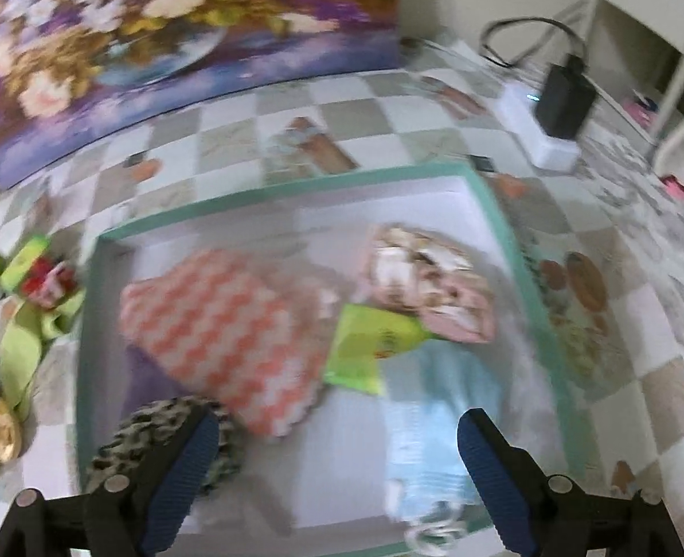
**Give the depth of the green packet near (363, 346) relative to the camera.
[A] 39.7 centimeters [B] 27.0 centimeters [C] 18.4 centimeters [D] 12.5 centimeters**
C

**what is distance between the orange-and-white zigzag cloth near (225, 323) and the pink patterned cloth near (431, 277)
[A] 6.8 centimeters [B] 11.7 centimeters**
B

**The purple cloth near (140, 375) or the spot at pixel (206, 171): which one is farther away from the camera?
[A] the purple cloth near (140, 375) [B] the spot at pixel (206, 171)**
B

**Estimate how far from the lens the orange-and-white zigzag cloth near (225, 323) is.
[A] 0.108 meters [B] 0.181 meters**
B

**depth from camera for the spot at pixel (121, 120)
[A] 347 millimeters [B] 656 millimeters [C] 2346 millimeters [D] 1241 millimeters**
A

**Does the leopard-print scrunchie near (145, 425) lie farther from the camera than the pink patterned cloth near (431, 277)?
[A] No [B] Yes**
A

